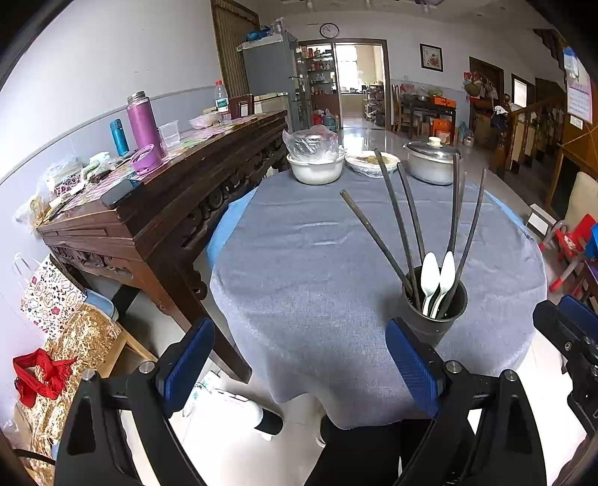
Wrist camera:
viewer distance to the point at (325,301) ... 14.0 inches
distance from camera to the point at (342,424) ... 10.7 inches
camera-to-point at (410,107) distance ... 125.6 inches
